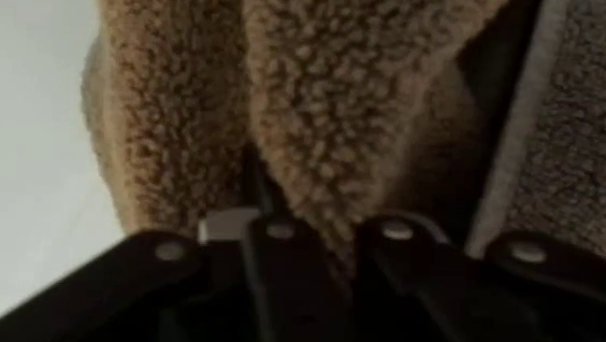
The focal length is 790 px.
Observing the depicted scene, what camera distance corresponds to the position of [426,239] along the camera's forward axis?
0.132 metres

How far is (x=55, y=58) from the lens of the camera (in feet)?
3.865

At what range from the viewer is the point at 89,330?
0.328ft

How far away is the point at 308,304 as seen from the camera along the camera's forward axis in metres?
0.104

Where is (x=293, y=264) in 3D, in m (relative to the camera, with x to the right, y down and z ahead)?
(-0.002, 0.014, 0.119)

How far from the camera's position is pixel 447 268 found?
0.124 m

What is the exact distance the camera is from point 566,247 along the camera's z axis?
132mm

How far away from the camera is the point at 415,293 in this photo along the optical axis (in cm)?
11.3

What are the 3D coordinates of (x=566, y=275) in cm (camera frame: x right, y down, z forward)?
(3.7, 1.5, 12.5)

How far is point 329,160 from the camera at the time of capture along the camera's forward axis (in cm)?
14.7

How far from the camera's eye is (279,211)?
0.473 feet

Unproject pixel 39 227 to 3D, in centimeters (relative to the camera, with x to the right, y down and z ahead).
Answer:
(-38.5, 8.5, 112.1)
